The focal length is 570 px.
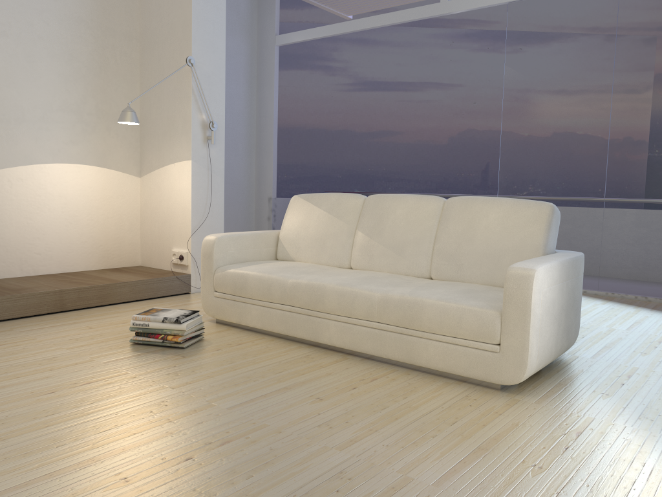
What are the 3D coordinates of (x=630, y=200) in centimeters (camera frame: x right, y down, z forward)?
(262, -42, 501)

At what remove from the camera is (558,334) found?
2739 millimetres

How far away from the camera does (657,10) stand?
15.8 feet

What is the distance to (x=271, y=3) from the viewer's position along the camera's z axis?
7.43 m

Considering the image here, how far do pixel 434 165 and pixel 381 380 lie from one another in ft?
29.0

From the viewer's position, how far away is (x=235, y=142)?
7.47 m

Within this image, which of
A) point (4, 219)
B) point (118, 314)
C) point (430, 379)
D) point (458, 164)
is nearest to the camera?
point (430, 379)

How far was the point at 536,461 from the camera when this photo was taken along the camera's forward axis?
6.13 feet

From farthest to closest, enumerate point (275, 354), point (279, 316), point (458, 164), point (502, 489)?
point (458, 164) > point (279, 316) > point (275, 354) > point (502, 489)

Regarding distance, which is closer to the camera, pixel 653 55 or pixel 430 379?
pixel 430 379

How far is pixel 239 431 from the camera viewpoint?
2.04 m

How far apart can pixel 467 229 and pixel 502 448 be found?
150cm

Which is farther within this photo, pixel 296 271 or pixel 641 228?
pixel 641 228

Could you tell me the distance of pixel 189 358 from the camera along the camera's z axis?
2.90 m

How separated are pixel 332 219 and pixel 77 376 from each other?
1.85m

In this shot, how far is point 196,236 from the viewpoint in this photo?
472 cm

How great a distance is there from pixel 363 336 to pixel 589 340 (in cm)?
152

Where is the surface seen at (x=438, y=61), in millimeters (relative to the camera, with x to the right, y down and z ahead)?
(2037, -3542, 10850)

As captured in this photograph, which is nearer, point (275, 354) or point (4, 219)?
point (275, 354)

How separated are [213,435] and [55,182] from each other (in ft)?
10.7

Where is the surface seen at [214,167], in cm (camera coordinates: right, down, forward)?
(-98, -68, 481)

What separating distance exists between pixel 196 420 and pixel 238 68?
20.0 ft

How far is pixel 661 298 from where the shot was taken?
4888 mm
